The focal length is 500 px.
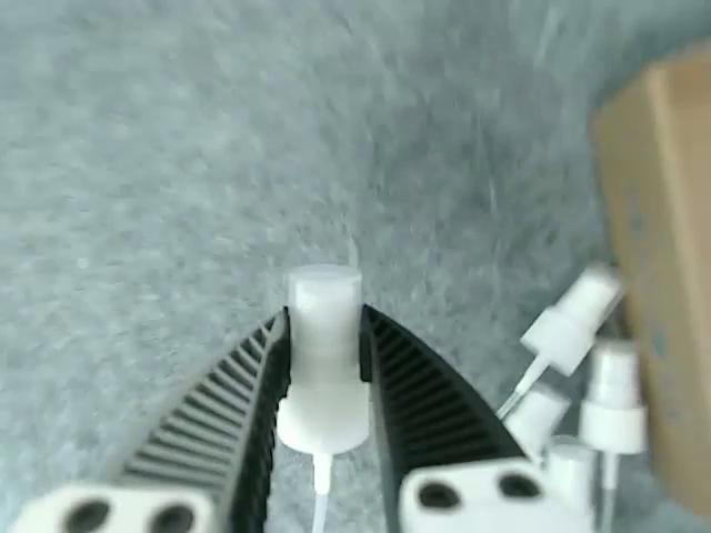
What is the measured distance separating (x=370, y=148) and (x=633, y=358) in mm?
143

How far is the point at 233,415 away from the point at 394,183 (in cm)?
15.2

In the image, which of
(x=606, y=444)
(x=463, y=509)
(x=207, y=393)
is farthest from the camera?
(x=606, y=444)

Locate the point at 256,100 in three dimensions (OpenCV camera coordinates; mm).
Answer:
(-46, -80, 233)

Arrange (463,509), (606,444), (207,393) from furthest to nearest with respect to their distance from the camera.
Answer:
(606,444) → (207,393) → (463,509)

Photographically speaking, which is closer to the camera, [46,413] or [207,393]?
[207,393]

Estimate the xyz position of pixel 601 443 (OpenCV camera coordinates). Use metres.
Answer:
(0.101, 0.069, 0.205)

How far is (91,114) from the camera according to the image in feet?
0.80

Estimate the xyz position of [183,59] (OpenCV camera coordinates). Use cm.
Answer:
(-8.0, -10.1, 23.6)

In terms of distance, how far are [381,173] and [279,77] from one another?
0.214 ft

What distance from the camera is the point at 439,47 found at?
223 mm

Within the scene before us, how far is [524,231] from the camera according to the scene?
22.2cm

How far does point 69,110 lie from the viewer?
9.66 inches

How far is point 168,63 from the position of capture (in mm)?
237

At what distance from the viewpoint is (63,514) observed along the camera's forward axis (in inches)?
2.77

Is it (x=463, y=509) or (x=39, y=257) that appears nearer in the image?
(x=463, y=509)

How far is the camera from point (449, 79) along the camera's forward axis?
22.3 centimetres

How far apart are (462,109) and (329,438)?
0.512ft

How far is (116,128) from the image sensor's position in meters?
0.24

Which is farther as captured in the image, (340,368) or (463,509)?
(340,368)

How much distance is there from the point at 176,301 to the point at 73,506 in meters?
0.17

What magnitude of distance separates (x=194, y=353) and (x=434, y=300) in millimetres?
117

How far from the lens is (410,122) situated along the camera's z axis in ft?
0.74
